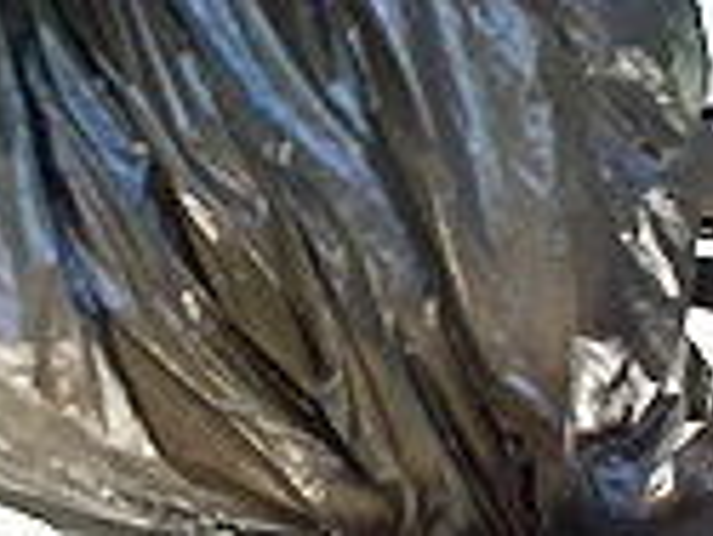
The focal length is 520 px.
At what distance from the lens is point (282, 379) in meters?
0.14

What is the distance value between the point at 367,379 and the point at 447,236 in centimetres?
4.0

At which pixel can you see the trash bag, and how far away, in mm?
(310,270), 131 mm

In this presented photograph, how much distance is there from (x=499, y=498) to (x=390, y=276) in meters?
0.06

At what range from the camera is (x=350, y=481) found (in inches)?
5.20

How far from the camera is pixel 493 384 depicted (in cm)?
11.9

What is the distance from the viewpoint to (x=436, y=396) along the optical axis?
124 mm

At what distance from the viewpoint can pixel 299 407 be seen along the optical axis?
0.444ft

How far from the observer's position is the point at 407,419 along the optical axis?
0.13m

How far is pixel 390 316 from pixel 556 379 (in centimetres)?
4.1

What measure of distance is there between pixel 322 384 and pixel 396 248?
0.132ft

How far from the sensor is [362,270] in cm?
12.7

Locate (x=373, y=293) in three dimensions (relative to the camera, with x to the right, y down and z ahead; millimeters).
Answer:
(4, 6, 126)

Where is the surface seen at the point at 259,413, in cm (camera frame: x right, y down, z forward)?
(-2.5, 3.8, 13.7)

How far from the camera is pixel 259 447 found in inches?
5.41
